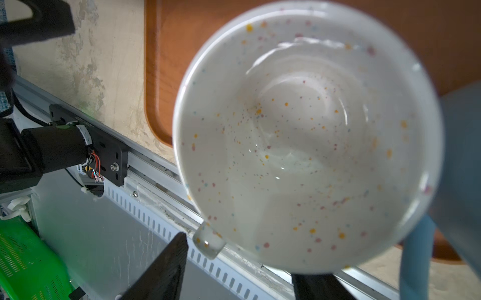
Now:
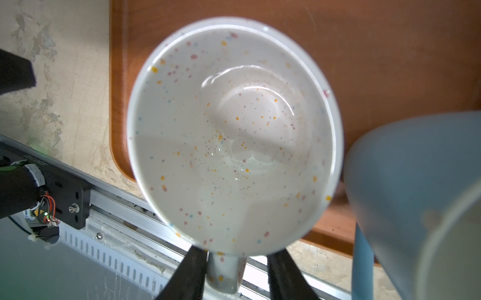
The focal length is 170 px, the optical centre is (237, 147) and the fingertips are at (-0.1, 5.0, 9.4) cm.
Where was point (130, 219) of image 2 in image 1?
[162, 182]
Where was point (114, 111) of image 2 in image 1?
[149, 74]
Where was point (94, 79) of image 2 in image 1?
[130, 42]
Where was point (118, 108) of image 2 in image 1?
[152, 70]
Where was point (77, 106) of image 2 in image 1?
[116, 71]
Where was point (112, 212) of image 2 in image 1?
[146, 174]
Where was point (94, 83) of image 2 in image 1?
[130, 46]
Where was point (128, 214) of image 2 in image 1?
[160, 177]
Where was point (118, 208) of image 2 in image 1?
[151, 171]
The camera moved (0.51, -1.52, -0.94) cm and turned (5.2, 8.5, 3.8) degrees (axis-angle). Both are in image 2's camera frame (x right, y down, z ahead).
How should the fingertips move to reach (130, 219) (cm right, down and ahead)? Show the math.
In image 1: (162, 182)
Lens distortion: small, but non-square pixels can throw off triangulation
Depth ≈ 22.5 cm
Right of the camera ≈ -14.2 cm
Down from the camera ≈ 8.9 cm
Offset = (right, down, depth) - fingertips = (-14.2, 8.9, 22.5) - (-0.1, 5.0, 9.4) = (-14.1, 3.9, 13.1) cm
Is that point where the fingertips would close? no
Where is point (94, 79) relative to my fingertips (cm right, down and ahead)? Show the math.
In image 1: (130, 42)
Lens distortion: small, but non-square pixels can throw off triangulation
Depth ≈ 20.0 cm
Right of the camera ≈ -17.0 cm
Down from the camera ≈ -7.5 cm
Offset = (right, down, depth) - fingertips = (-17.0, -7.5, 20.0) - (-0.1, 5.0, 9.4) = (-16.9, -12.5, 10.6) cm
Is that point where the fingertips would close? no
